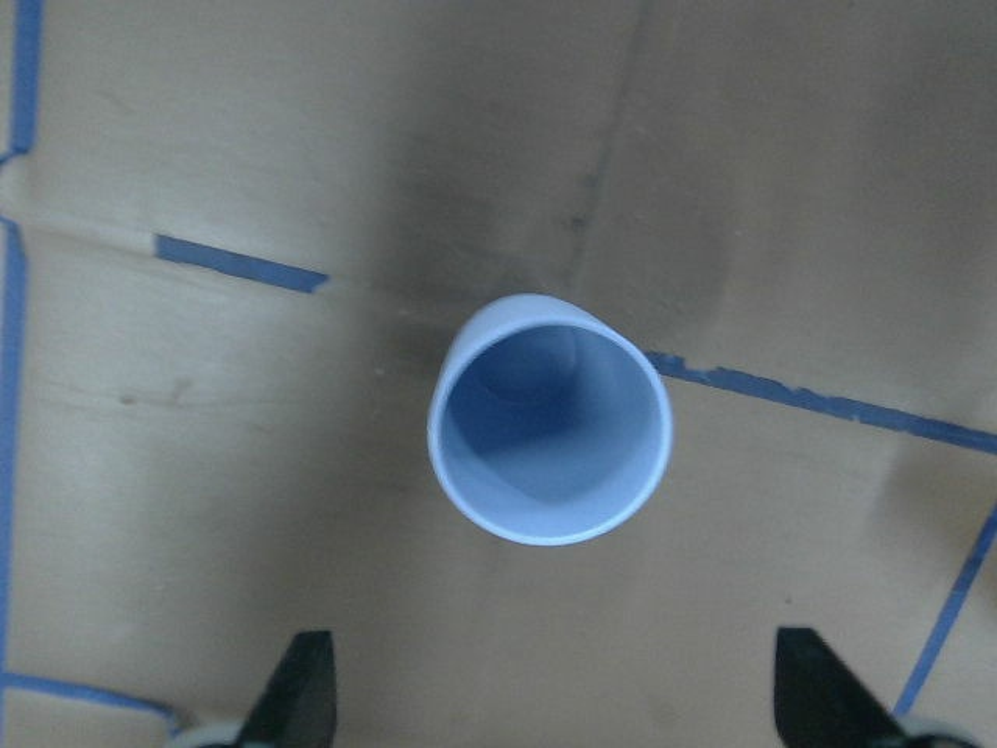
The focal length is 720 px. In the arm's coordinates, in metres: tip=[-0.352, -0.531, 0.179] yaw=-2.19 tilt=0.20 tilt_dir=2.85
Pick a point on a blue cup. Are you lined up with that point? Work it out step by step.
Blue cup: at (552, 412)
Where the gripper would land: (503, 387)
Error right in the picture ≈ 0.022 m
Error up in the picture ≈ -0.009 m
Picture right, in the arm's axes = (cos(yaw), sin(yaw)) = (cos(-2.19), sin(-2.19)) = (-0.580, -0.814)
Picture up, in the arm's axes = (-sin(yaw), cos(yaw)) = (0.814, -0.580)
Move = error right × picture right + error up × picture up = 0.022 × (-0.580, -0.814) + (-0.009) × (0.814, -0.580) = (-0.020, -0.013) m
New position = tip + move = (-0.352, -0.531) + (-0.020, -0.013) = (-0.372, -0.544) m
Distance to move = √((-0.020)² + (-0.013)²) = 0.024 m
Lined up (within 0.02 m)? 0.024 ≥ 0.02, so no
